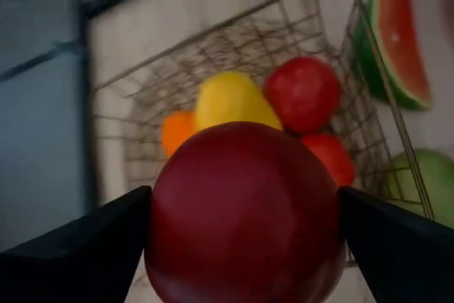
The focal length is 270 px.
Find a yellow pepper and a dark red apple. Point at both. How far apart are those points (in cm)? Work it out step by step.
Yellow pepper: pixel (231, 99), depth ≈ 24.0 cm
Dark red apple: pixel (243, 202), depth ≈ 8.3 cm
Offset across the image ≈ 6.2 cm
Depth offset = 24.0 − 8.3 = 15.7 cm
Straight-line distance = √(offset across the image² + depth offset²) = √(6.2² + 15.7²) = 16.9 cm
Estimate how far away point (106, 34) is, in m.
0.502
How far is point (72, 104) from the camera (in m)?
0.494
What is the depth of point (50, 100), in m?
0.518
